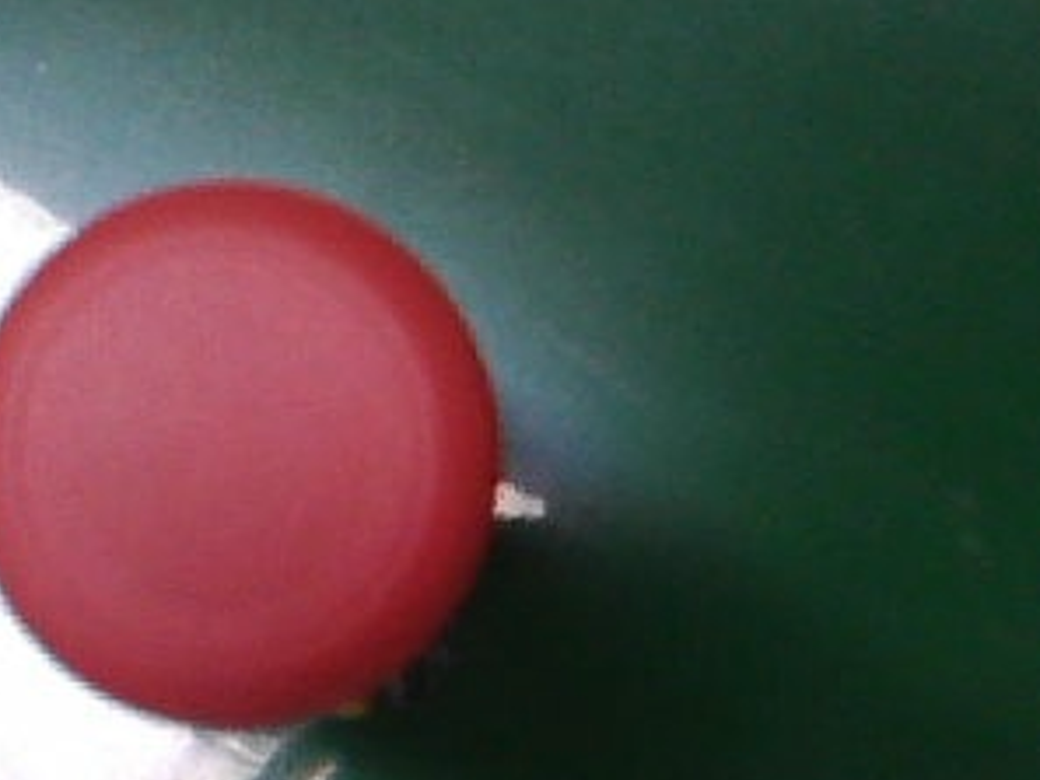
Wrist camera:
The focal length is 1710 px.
To pick up the red button near x=236, y=410, how wide is it across? Answer: 3.3 cm
